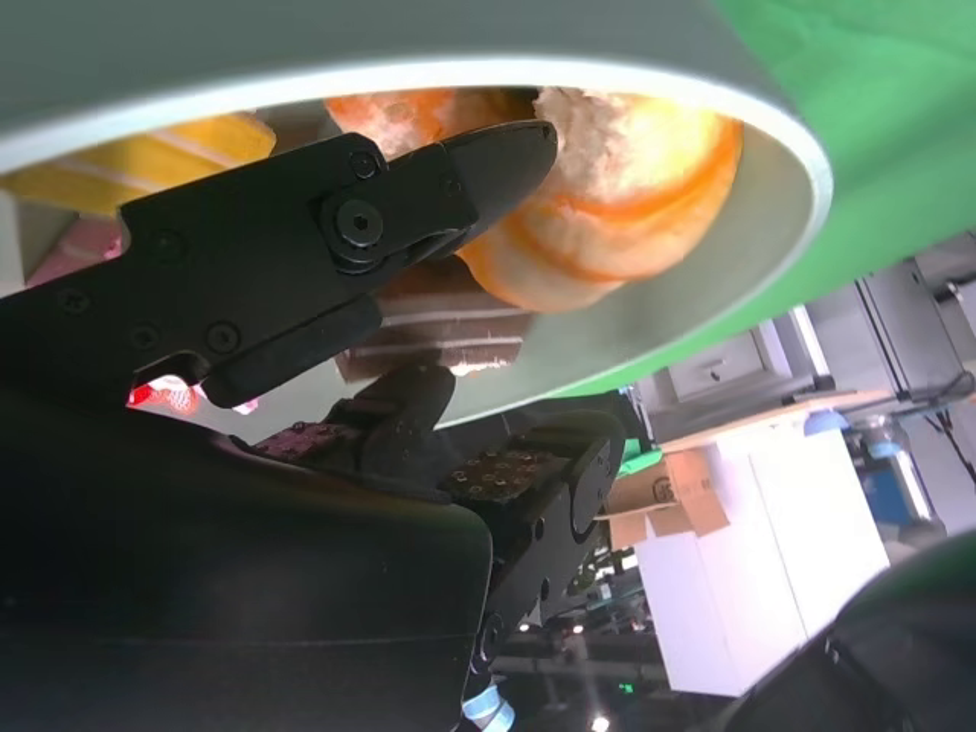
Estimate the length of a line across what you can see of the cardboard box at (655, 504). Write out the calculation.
Actual span ≈ 48.0 cm
Edges: (607, 520), (713, 485)
Span in the image = sqrt((713 - 607)^2 + (520 - 485)^2) = 112 px
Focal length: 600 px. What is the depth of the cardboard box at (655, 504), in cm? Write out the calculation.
Distance = focal length * actual span / span in the image = 600 * 48.0 / 112 = 257.1 cm
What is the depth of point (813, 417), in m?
2.106
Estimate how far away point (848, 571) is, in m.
2.177
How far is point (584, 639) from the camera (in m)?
5.795
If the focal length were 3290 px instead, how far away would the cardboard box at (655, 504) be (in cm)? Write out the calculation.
Distance = focal length * actual span / span in the image = 3290 * 48.0 / 112 = 1410.0 cm
